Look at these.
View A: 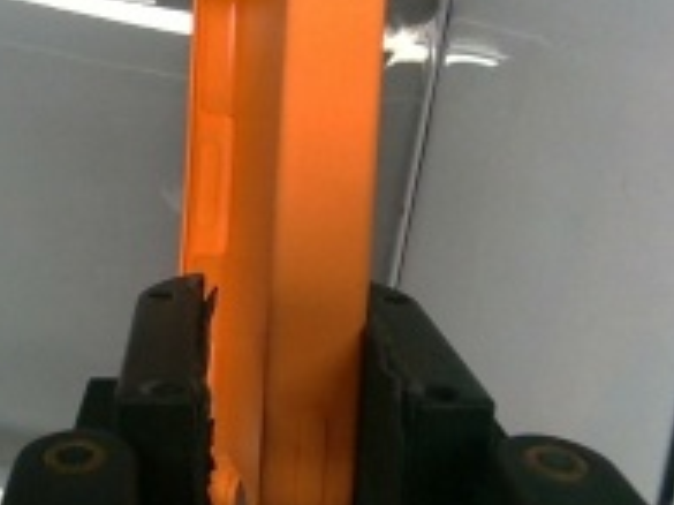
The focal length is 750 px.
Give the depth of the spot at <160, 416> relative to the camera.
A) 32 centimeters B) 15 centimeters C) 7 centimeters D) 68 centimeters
C
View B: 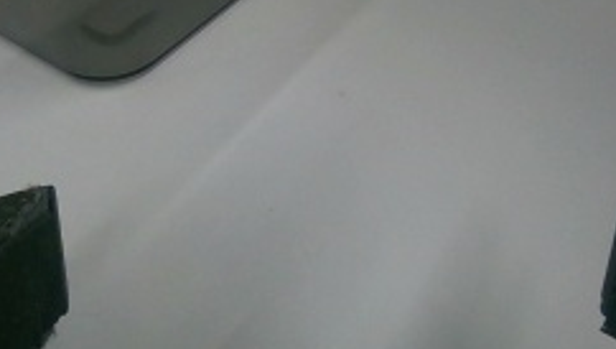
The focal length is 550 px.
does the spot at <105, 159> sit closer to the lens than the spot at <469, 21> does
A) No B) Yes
B
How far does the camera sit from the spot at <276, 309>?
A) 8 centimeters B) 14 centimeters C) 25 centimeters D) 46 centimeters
B
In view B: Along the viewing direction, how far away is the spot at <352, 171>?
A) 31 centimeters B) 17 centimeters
B
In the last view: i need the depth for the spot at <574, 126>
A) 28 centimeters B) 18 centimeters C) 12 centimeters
B
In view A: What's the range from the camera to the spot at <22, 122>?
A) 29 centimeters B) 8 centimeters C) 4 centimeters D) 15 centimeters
D
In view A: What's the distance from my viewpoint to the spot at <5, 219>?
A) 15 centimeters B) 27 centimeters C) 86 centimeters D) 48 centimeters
A
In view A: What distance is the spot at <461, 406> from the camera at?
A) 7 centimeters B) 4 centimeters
A
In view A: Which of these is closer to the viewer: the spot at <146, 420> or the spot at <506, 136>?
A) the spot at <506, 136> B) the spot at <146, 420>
B
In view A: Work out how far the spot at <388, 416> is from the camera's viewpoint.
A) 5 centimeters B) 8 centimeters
B
